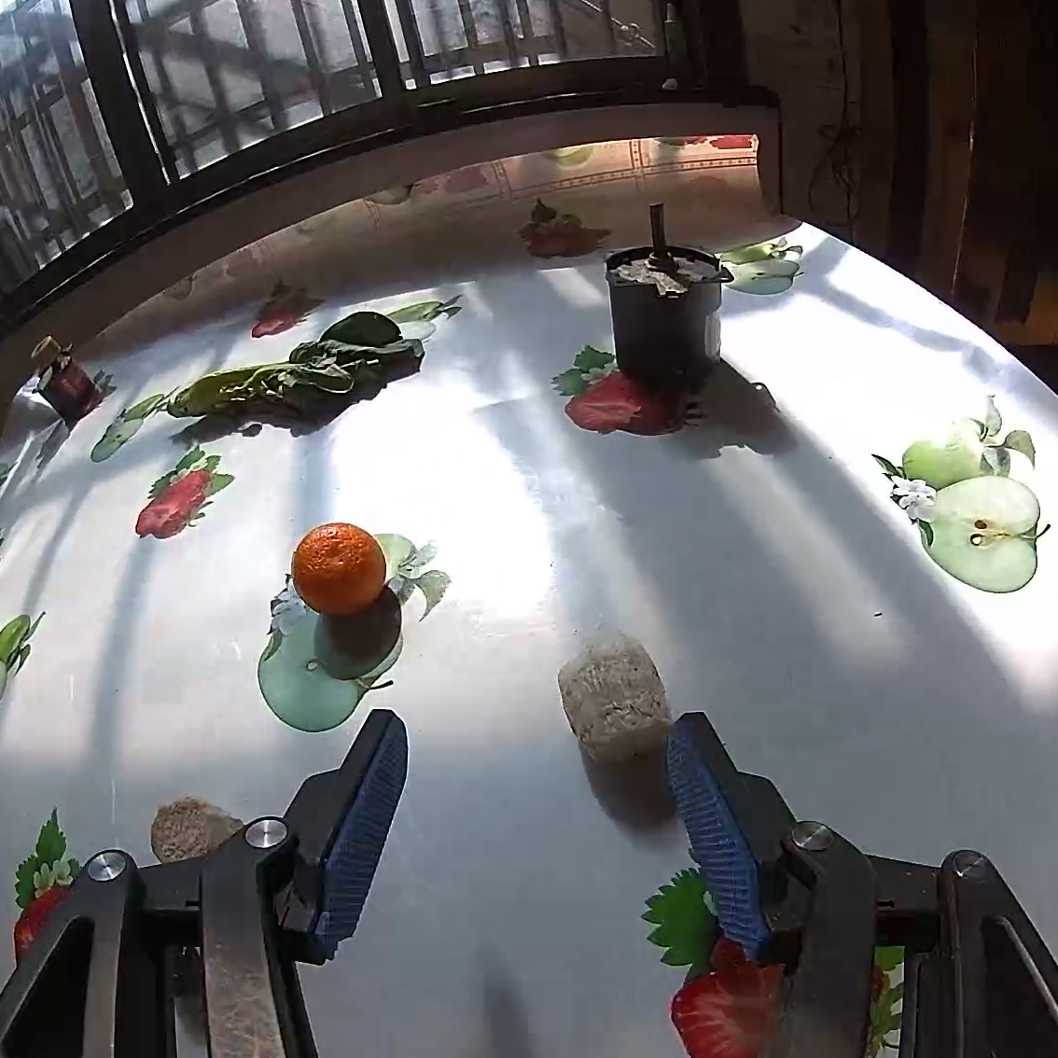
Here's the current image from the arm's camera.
closest between the black pot and the tangerine at (338,565): tangerine
the beige chunk at (613,692) distance from the black pot at (664,334) (cm): 18
the beige chunk at (613,692) width (cm): 3
